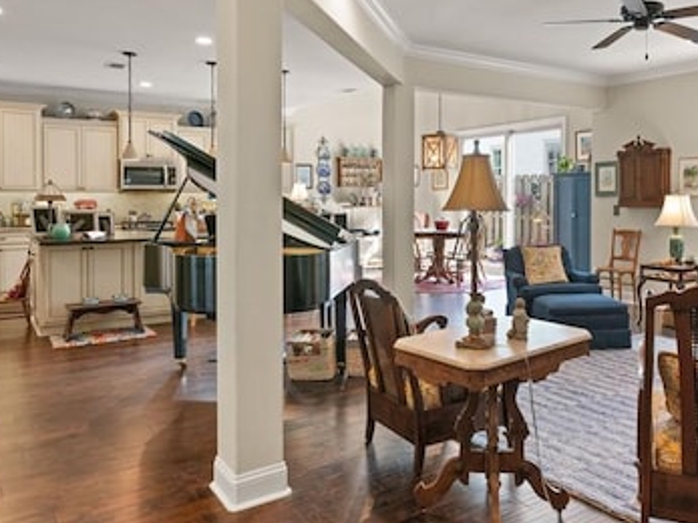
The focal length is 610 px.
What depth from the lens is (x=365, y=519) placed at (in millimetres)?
2664

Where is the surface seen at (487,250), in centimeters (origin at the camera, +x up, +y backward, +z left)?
(21, -1089, -254)

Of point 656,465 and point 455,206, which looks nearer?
point 656,465

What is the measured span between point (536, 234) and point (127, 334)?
6.13m

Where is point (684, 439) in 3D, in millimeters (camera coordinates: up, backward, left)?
(-603, -2021, -1144)

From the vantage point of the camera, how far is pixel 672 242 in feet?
19.6

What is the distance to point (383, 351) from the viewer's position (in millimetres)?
3005

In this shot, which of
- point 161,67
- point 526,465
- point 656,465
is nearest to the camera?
point 656,465

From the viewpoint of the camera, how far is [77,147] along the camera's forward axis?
28.5ft

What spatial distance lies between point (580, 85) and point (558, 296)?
3001 millimetres

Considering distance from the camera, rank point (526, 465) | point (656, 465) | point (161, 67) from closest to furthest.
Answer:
1. point (656, 465)
2. point (526, 465)
3. point (161, 67)

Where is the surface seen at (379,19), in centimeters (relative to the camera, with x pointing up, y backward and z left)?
(193, -475, -25)

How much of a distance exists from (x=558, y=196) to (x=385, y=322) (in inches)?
257

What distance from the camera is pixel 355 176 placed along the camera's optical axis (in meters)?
10.7

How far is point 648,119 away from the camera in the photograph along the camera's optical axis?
6.72 meters

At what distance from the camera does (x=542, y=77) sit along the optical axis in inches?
262

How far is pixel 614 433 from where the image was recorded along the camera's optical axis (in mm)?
3390

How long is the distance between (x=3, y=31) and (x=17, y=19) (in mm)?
538

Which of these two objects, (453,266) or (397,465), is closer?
(397,465)

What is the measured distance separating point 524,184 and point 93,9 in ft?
21.9

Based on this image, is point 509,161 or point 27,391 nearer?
point 27,391

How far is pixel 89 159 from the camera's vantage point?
346 inches

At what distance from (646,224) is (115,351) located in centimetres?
576
